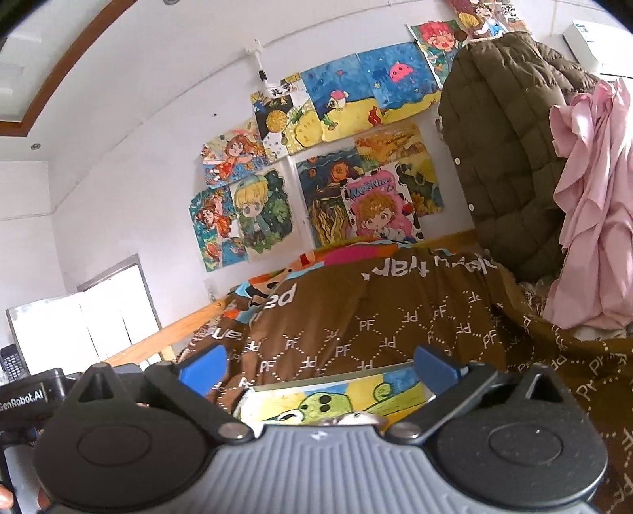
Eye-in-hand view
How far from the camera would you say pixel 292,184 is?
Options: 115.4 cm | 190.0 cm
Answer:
115.4 cm
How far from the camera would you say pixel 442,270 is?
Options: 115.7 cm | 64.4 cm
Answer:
64.4 cm
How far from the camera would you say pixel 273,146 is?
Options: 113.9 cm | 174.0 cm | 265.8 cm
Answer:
113.9 cm
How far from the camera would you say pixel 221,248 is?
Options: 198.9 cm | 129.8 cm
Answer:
129.8 cm
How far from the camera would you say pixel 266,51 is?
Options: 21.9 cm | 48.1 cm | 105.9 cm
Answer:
105.9 cm
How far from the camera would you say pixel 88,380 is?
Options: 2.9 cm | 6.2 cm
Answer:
6.2 cm
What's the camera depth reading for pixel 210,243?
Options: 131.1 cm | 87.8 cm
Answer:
131.1 cm
